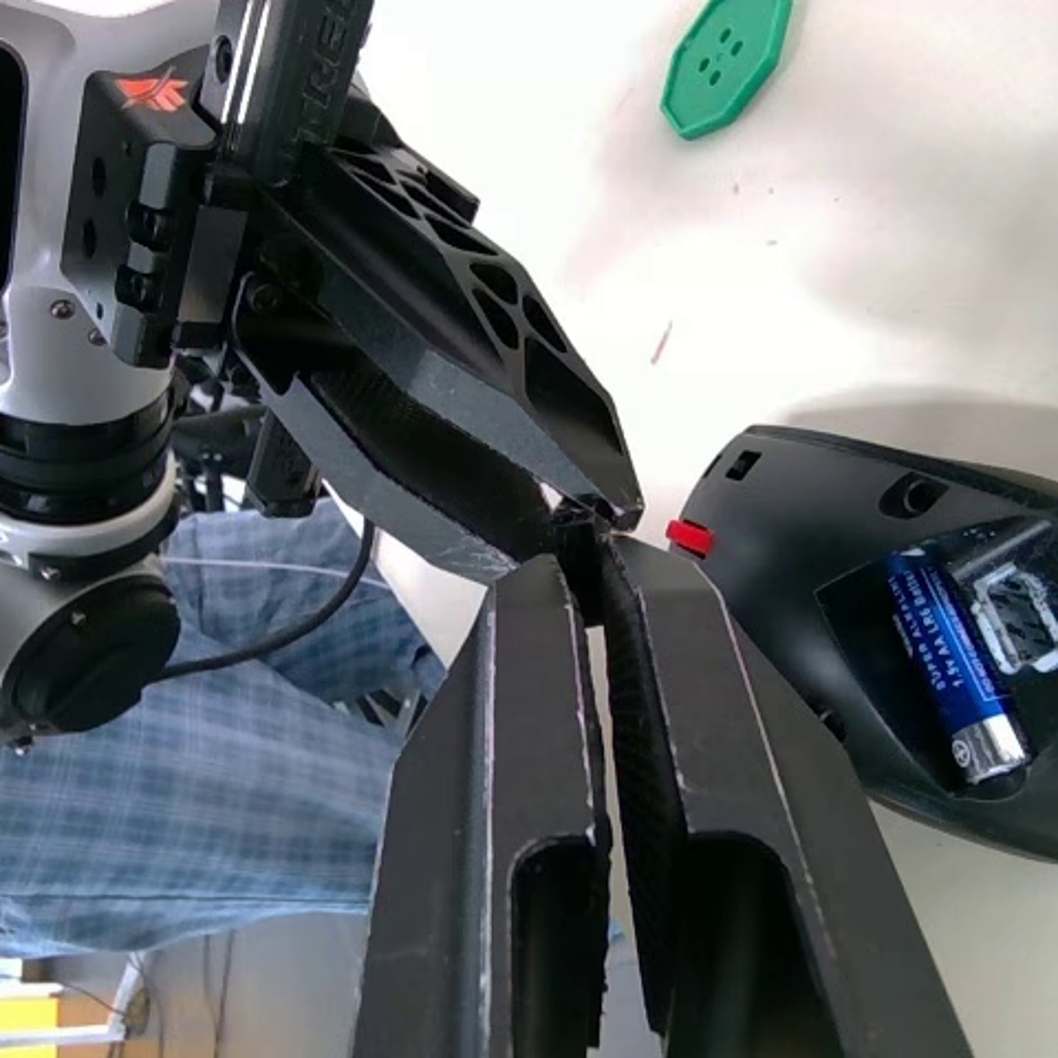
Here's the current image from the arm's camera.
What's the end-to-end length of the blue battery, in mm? 37 millimetres
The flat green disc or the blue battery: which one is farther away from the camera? The flat green disc
